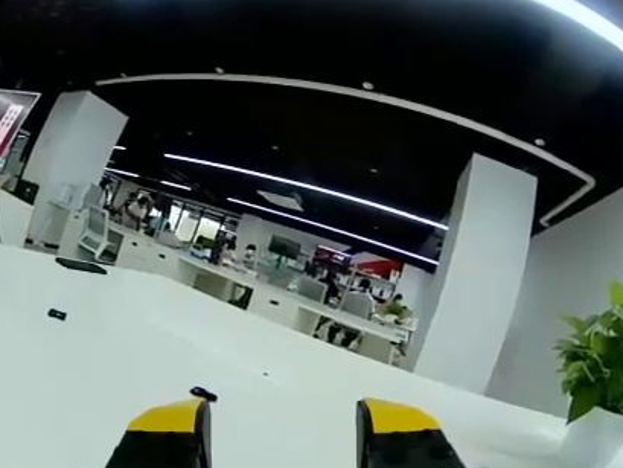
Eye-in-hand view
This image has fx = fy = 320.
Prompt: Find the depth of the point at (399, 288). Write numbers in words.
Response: Four hundred twenty centimetres

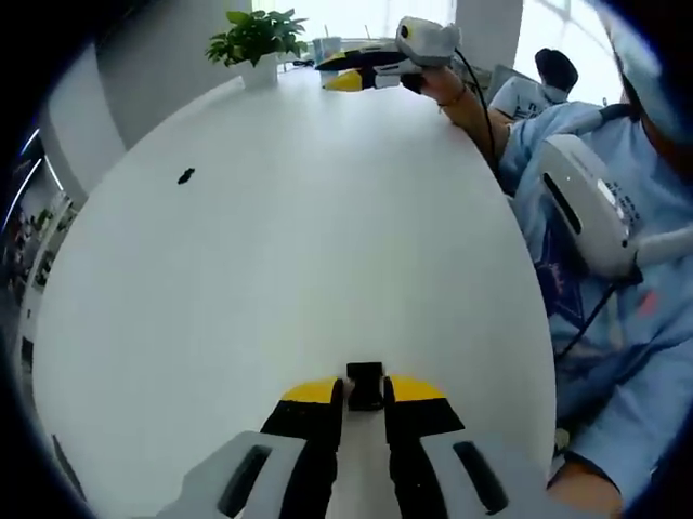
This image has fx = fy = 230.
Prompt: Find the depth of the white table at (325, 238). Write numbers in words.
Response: Seventeen centimetres

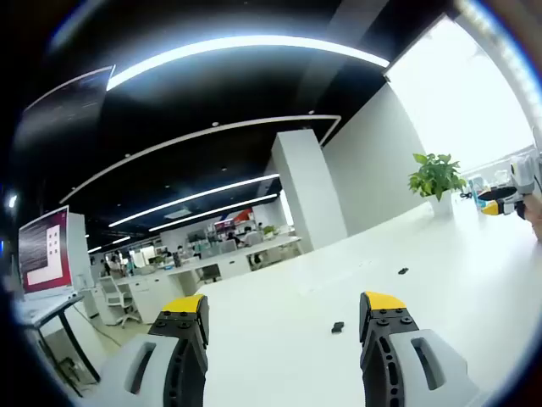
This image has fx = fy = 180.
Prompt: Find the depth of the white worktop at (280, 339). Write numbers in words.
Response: Twenty-nine centimetres

